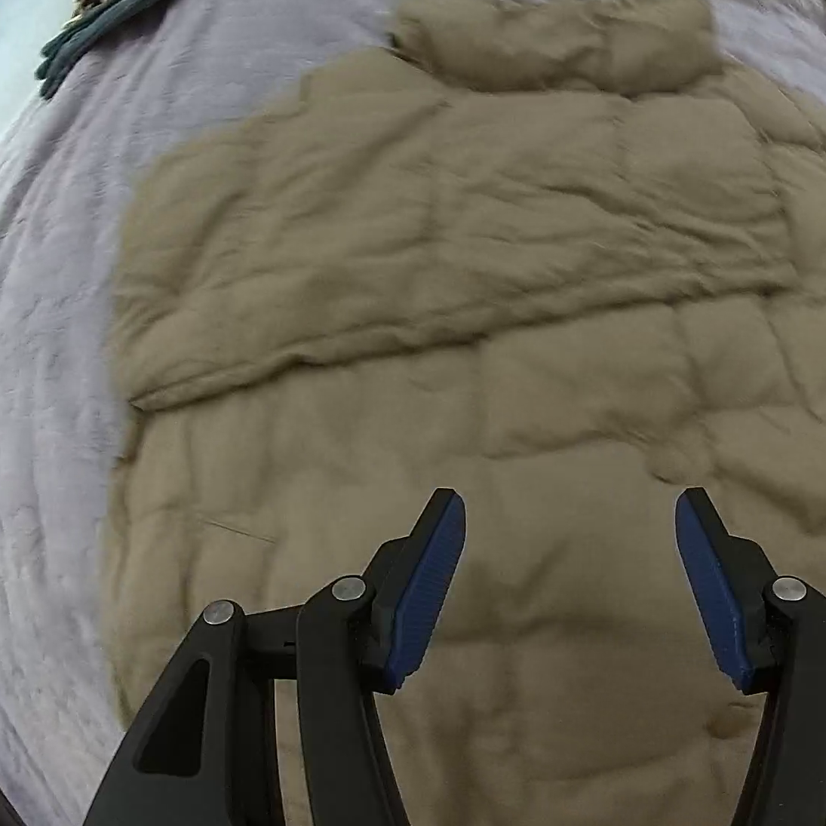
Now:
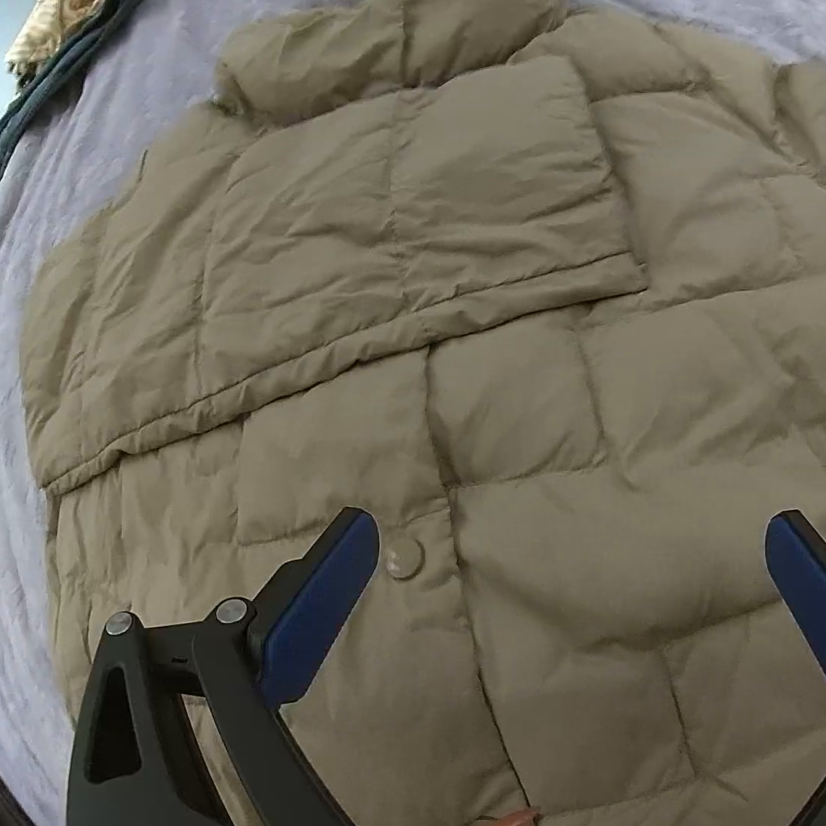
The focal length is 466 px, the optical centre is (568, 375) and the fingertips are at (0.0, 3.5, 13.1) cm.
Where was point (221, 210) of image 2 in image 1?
[444, 148]
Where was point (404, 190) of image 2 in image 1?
[640, 177]
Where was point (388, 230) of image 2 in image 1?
[632, 205]
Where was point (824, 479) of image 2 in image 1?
out of view
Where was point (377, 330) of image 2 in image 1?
[636, 280]
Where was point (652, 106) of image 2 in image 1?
[794, 156]
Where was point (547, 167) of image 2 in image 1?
[744, 187]
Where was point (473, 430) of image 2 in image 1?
[714, 369]
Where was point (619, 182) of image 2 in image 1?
[782, 210]
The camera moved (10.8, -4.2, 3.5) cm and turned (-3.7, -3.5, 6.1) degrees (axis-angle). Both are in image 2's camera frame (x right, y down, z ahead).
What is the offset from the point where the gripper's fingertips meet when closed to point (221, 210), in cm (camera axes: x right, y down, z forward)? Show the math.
Same point in image 1: (444, 148)
Lens distortion: too large to triangulate
Depth ≈ 16.9 cm
Right of the camera ≈ -16.9 cm
Down from the camera ≈ -8.0 cm
Offset = (right, down, depth) - fingertips = (-16.9, -8.0, 16.9) - (0.0, 3.5, 13.1) = (-16.9, -11.5, 3.8) cm
Between the fingers? no
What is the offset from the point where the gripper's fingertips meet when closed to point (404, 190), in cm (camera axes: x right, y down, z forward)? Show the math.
Same point in image 1: (640, 177)
Lens distortion: too large to triangulate
Depth ≈ 17.8 cm
Right of the camera ≈ -7.0 cm
Down from the camera ≈ -7.9 cm
Offset = (right, down, depth) - fingertips = (-7.0, -7.9, 17.8) - (0.0, 3.5, 13.1) = (-7.0, -11.4, 4.7) cm
Between the fingers? no
